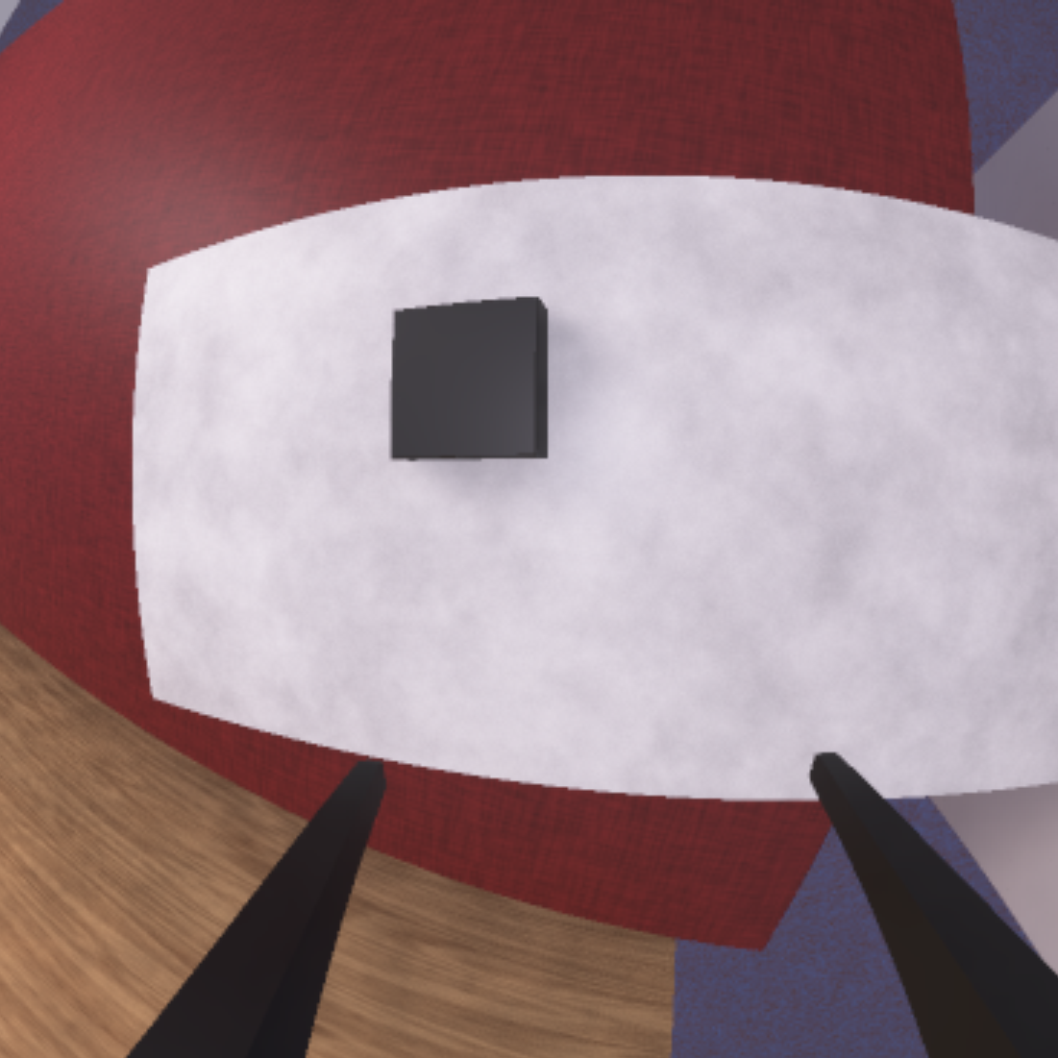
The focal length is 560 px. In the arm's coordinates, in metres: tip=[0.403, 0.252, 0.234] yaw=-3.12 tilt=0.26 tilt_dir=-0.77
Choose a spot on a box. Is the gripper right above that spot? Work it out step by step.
Box: pixel (471, 381)
Spot straight below the gripper: (639, 605)
Gap right in the image ≈ -0.074 m
Gap up in the image ≈ 0.103 m
Image right, in the arm's axes = (cos(yaw), sin(yaw)) = (cos(-3.12), sin(-3.12)) = (-1.000, -0.022)
Image up, in the arm's axes = (-sin(yaw), cos(yaw)) = (0.022, -1.000)
Move = gap right × image right + gap up × image up = -0.074 × (-1.000, -0.022) + 0.103 × (0.022, -1.000) = (0.076, -0.101) m
Target = tip + move = (0.403, 0.252) + (0.076, -0.101) = (0.479, 0.151) m
Distance to move = √(0.076² + (-0.101)²) = 0.126 m
Lined up (within 0.02 m)? 0.126 ≥ 0.02, so no
